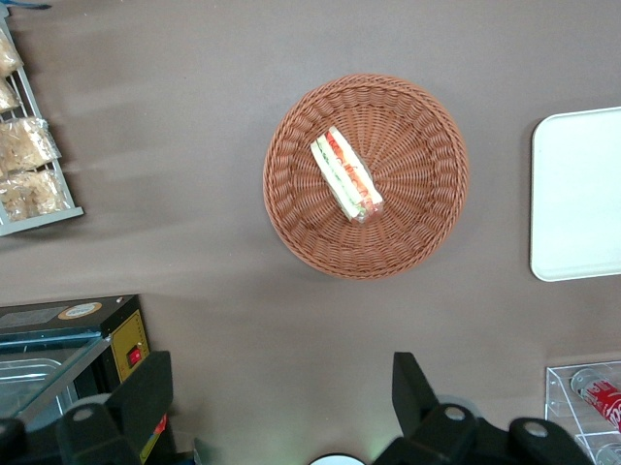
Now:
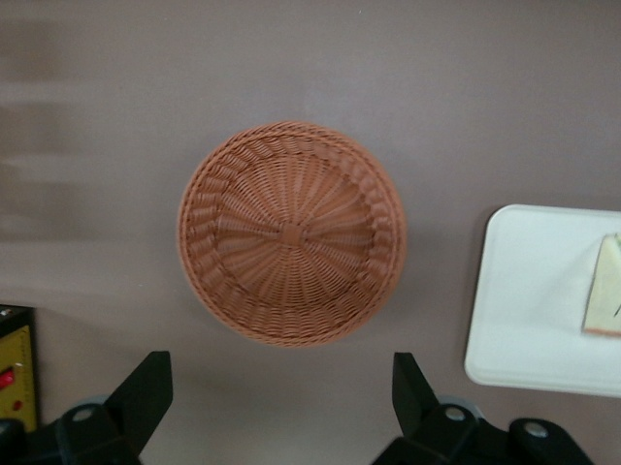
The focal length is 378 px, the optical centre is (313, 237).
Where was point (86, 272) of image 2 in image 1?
[180, 252]
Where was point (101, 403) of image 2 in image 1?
on the gripper
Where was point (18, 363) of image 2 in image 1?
[139, 343]
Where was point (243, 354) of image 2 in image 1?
[332, 298]
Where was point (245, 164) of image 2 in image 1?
[311, 124]
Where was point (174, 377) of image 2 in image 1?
[274, 331]
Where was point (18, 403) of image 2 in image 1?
hidden
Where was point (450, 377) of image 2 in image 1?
[519, 281]
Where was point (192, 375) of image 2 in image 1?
[290, 326]
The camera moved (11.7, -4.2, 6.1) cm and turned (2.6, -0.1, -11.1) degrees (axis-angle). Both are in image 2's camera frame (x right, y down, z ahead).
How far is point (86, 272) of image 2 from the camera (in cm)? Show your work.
Match in image 1: (180, 252)
Lens distortion: small
Corrected for the turn = (180, 252) rotated by (-2.6, 0.1, 11.1) degrees = (179, 243)
Shift in x = 179 − 86 = 93 px
Pixels from centre = 179 − 313 = -134 px
Depth = (focal length × move right − pixels from centre × move ahead) / shift = (378 × 11.7 − (-134) × 6.1) / 93 = (4422.6 − (-817.4)) / 93 = 5240 / 93 = 56.3 cm
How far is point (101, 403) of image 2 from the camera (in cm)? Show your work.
Match in image 1: it moves with the camera, so can't triangulate
Depth by eye ≈ 11.1 cm
